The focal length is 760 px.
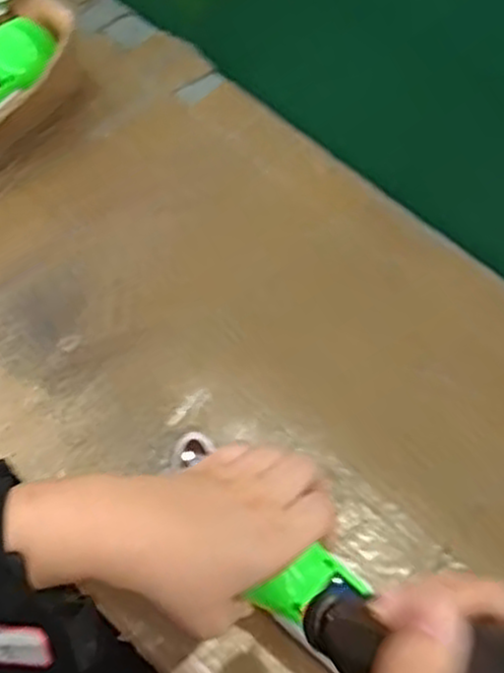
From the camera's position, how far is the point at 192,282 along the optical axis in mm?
511

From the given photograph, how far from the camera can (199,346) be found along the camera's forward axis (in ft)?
1.619

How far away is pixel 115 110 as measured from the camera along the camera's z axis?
1.824 feet

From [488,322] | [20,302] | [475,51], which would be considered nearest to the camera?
[20,302]

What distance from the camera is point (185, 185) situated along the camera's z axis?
54.0 cm

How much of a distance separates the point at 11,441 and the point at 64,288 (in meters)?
0.107

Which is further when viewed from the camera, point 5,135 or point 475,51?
point 475,51

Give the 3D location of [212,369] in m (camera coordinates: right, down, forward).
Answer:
(-0.026, 0.021, 0.490)

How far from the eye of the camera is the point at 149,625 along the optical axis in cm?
41.7

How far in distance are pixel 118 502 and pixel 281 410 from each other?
169 mm

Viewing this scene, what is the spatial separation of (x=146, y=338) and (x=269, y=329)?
82 mm

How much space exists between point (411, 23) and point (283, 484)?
2.558 feet

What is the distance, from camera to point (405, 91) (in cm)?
103.8

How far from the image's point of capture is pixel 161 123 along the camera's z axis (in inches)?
22.00

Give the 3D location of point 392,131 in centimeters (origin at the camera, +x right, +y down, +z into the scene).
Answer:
(19.2, -28.5, 107.3)

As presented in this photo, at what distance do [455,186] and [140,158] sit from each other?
0.657m

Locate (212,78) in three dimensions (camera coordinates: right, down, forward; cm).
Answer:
(-3.1, -20.1, 58.3)

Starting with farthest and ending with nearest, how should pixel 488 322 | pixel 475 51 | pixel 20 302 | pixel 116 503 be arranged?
pixel 475 51, pixel 488 322, pixel 20 302, pixel 116 503

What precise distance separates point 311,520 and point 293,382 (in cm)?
12.4

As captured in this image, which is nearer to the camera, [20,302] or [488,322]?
[20,302]

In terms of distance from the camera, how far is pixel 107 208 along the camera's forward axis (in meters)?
0.522

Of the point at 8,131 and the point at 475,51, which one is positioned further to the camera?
the point at 475,51

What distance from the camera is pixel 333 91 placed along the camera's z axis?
1058 mm
